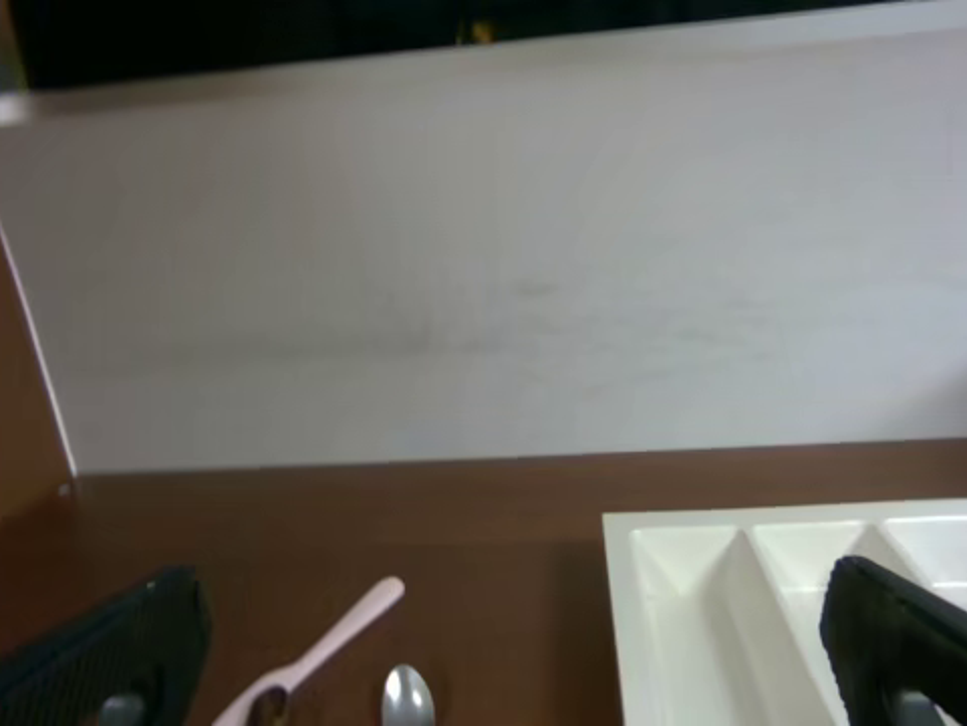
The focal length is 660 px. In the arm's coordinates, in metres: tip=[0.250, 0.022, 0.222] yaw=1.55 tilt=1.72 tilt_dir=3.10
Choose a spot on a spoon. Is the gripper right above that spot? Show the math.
Spoon: pixel (407, 682)
Going straight down, the gripper lands: below the picture
Gap right in the picture ≈ -0.072 m
Gap up in the picture ≈ 0.198 m
Picture right, in the arm's axes = (cos(yaw), sin(yaw)) = (cos(1.55), sin(1.55)) = (0.021, 1.000)
Picture up, in the arm's axes = (-sin(yaw), cos(yaw)) = (-1.000, 0.021)
Move = gap right * picture right + gap up * picture up = -0.072 * (0.021, 1.000) + 0.198 * (-1.000, 0.021) = (-0.200, -0.068) m
Goal = tip + move = (0.250, 0.022) + (-0.200, -0.068) = (0.050, -0.046) m
Length of the move = sqrt((-0.200)^2 + (-0.068)^2) = 0.211 m
Lined up (within 0.02 m)? 0.211 >= 0.02, so no
